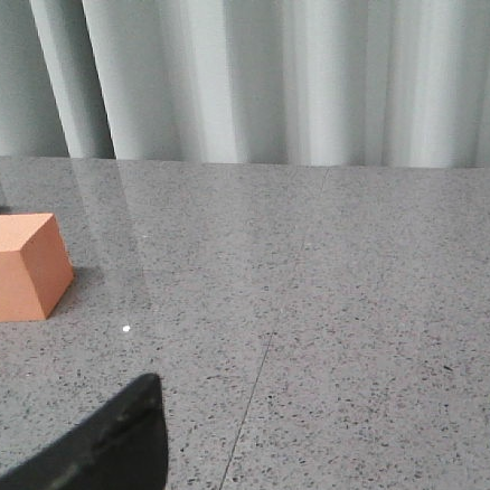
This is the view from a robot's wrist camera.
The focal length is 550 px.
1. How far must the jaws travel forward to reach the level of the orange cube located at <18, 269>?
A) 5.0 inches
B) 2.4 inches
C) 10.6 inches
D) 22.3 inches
C)
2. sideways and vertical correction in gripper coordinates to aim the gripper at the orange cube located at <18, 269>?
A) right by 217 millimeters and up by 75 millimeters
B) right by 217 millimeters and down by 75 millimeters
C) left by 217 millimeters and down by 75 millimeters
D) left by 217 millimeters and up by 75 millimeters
C)
